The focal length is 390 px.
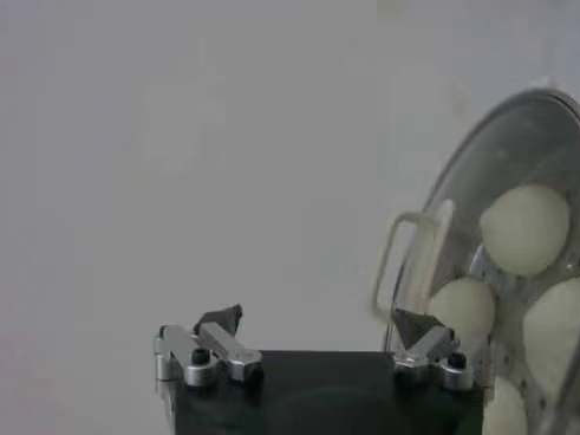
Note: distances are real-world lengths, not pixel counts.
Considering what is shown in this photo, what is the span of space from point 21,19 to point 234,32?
0.36 metres

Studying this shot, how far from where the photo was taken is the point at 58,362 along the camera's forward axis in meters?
0.61

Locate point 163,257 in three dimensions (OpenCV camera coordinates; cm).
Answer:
(-20.4, 6.4, 63.5)

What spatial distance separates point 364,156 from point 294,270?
225mm

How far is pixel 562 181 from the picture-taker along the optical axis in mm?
307

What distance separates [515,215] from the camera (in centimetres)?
29.9

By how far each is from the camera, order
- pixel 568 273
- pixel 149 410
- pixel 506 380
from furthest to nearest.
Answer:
pixel 149 410 → pixel 506 380 → pixel 568 273

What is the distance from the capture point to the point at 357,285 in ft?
2.06

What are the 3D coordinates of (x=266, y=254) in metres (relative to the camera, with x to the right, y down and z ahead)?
(-0.038, 0.061, 0.636)

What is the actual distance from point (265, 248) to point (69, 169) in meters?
0.35

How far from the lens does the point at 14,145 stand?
2.132ft

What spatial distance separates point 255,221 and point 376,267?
0.696 feet

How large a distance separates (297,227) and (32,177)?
1.441 feet

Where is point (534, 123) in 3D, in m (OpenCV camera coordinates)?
(0.198, -0.076, 0.306)

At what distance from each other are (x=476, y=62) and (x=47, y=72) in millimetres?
747

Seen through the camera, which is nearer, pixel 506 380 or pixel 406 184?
pixel 506 380

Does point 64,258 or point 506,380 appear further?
point 64,258

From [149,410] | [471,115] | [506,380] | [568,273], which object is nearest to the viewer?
[568,273]

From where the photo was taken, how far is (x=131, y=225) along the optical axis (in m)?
0.64

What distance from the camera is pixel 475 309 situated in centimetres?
35.5

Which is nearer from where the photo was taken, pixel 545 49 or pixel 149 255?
pixel 149 255

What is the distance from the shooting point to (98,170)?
0.65m

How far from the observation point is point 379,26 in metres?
0.69
